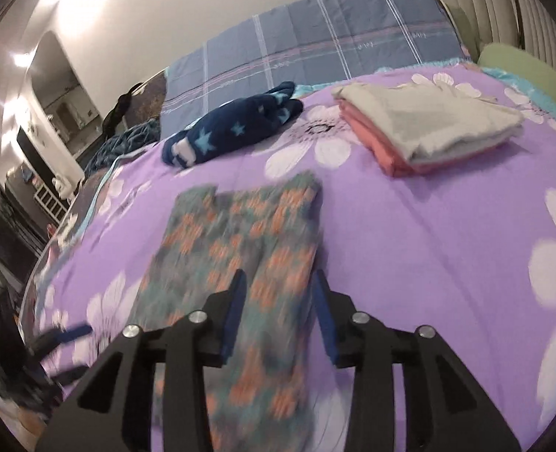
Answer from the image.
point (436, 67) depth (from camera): 17.0 in.
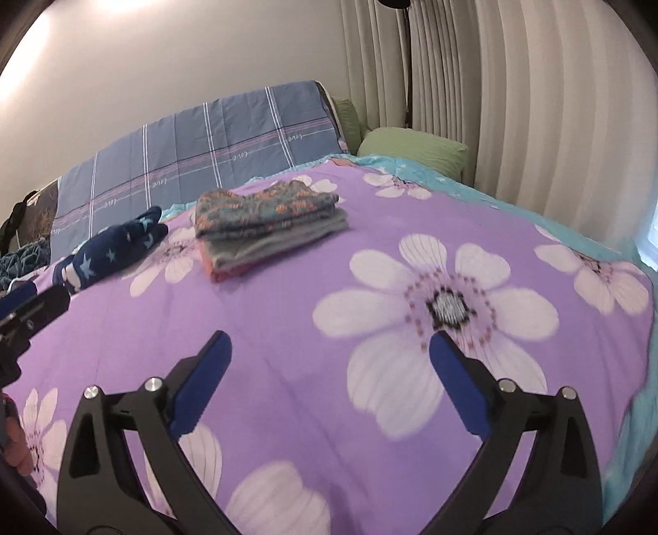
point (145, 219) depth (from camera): 17.9 in.
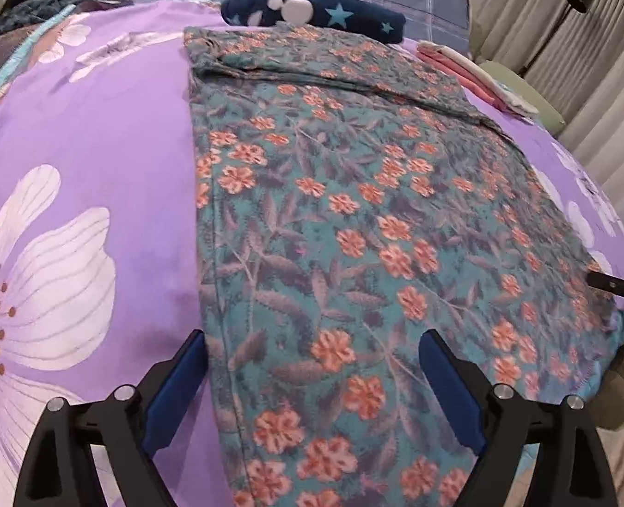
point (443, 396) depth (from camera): 3.2 in.
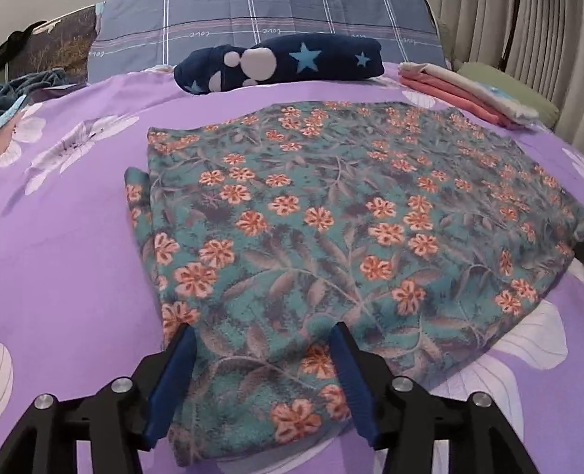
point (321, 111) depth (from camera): 11.8 in.
